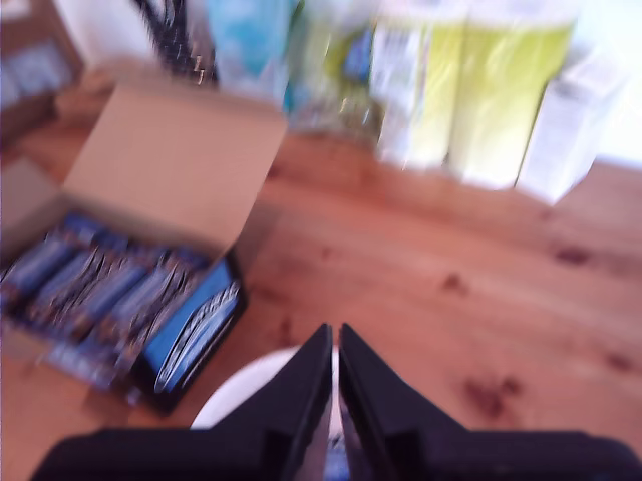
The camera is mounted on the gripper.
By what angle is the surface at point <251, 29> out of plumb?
7°.
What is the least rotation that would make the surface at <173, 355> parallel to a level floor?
88°.
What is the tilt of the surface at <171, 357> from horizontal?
89°.
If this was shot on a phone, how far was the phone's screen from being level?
47°.
